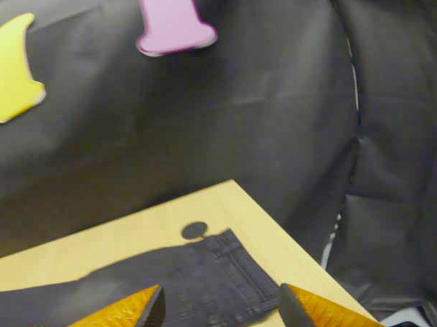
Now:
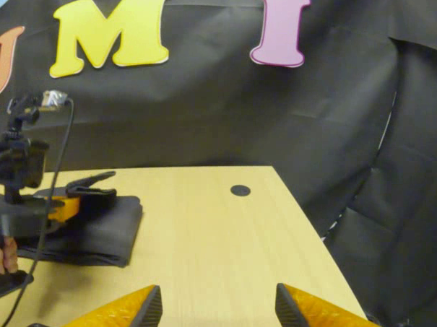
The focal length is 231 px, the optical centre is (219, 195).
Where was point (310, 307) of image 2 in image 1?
on the gripper
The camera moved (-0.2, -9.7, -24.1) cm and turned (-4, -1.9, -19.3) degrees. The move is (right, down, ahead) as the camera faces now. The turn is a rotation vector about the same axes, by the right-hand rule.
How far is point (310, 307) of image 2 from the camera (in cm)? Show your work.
In image 1: it moves with the camera, so can't triangulate
Depth: about 11.0 cm
